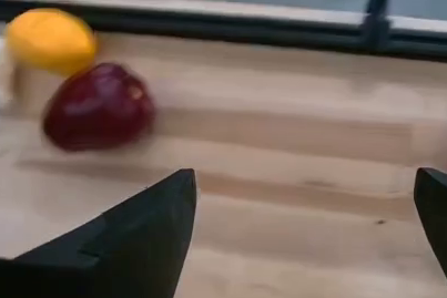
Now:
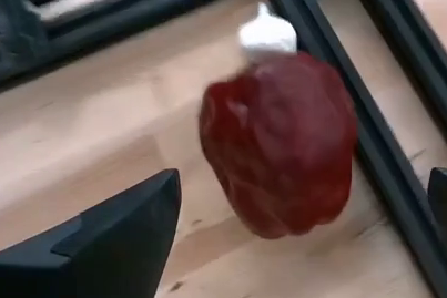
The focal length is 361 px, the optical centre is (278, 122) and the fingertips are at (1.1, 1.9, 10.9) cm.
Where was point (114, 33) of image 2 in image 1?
[423, 54]
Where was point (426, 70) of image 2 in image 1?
out of view
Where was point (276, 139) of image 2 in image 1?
out of view
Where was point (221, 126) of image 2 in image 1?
out of view
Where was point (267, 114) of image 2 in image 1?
out of view
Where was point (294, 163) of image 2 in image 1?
out of view
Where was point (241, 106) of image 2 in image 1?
out of view
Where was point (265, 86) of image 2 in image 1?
out of view
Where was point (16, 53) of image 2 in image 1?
[367, 37]
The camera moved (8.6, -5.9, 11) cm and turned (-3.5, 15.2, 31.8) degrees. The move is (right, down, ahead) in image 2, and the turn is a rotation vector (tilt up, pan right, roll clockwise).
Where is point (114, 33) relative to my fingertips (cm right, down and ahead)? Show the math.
Match in image 1: (423, 54)
Lens distortion: small
Without the rotation = (423, 54) rotated by (3.5, -15.2, -31.8) degrees = (266, -3)
Disparity in x = 266 - 114 = 152 px
Pixels from centre = 266 - 278 = -12 px
Depth = (focal length * move right - pixels from centre * move ahead) / disparity = (361 * 8.6 - (-12) * 11) / 152 = (3104.6 - (-132)) / 152 = 3236.6 / 152 = 21.3 cm
Right of the camera = (x - centre x) * depth / focal length = (114 - 278) * 21.3 / 361 = -9.7 cm
Down from the camera = (y - centre y) * depth / focal length = (33 - 122) * 21.3 / 361 = -5.3 cm
Offset = (right, down, depth) - fingertips = (-9.7, -5.3, 21.3) - (1.1, 1.9, 10.9) = (-10.8, -7.2, 10.4) cm
Between the fingers? no
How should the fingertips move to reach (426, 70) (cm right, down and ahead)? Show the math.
Match in image 1: out of view, so can't triangulate
Depth by eye ≈ 20.4 cm
Right of the camera = (x - centre x) * depth / focal length = (426 - 278) * 20.4 / 361 = 8.4 cm
Down from the camera = (y - centre y) * depth / focal length = (70 - 122) * 20.4 / 361 = -2.9 cm
Offset = (right, down, depth) - fingertips = (8.4, -2.9, 20.4) - (1.1, 1.9, 10.9) = (7.3, -4.8, 9.5) cm
Between the fingers? no
